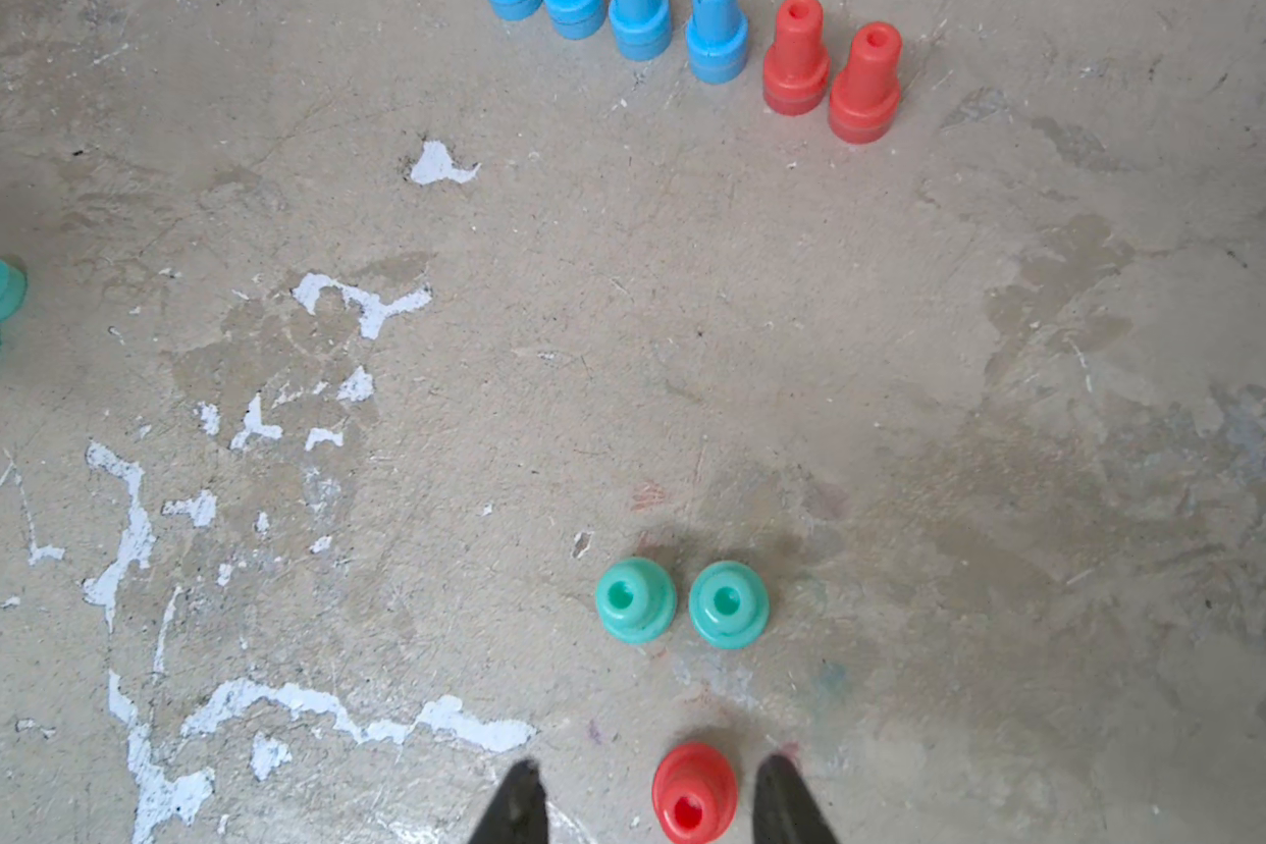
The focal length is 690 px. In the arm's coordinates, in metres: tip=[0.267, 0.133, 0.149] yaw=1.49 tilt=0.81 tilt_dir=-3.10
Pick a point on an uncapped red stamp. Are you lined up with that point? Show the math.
Uncapped red stamp: pixel (692, 797)
Going straight down, the gripper lands at: (703, 723)
Error right in the picture ≈ -0.001 m
Error up in the picture ≈ -0.015 m
Picture right, in the arm's axes = (cos(yaw), sin(yaw)) = (cos(1.49), sin(1.49)) = (0.081, 0.997)
Picture up, in the arm's axes = (-sin(yaw), cos(yaw)) = (-0.997, 0.081)
Move = error right × picture right + error up × picture up = -0.001 × (0.081, 0.997) + (-0.015) × (-0.997, 0.081) = (0.015, -0.002) m
Goal = tip + move = (0.267, 0.133) + (0.015, -0.002) = (0.282, 0.131) m
Length of the move = √(0.015² + (-0.002)²) = 0.015 m
Lined up (within 0.02 m)? 0.015 < 0.02, so yes
